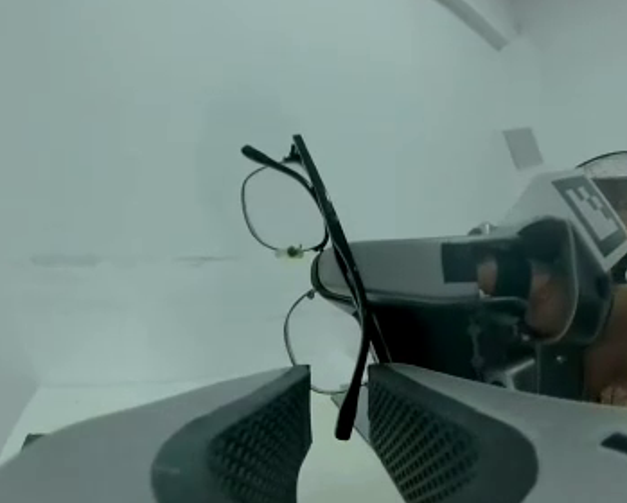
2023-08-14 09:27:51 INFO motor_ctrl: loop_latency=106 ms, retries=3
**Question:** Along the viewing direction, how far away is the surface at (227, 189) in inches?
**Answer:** Approximately 23.5in

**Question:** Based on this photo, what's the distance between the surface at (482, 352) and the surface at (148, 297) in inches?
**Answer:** Approximately 24.4in

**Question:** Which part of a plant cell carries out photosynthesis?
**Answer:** The chloroplast

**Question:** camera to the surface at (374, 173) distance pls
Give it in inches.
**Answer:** Approximately 30.0in

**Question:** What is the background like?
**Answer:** Plain, pale surfaces

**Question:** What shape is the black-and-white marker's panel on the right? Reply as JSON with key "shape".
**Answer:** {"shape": "square"}

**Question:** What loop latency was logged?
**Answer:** The logged loop latency was 106 ms.

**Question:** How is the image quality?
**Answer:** Slightly hazy, with a cool tint

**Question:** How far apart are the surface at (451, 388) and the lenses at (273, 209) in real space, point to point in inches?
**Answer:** Approximately 23.8in

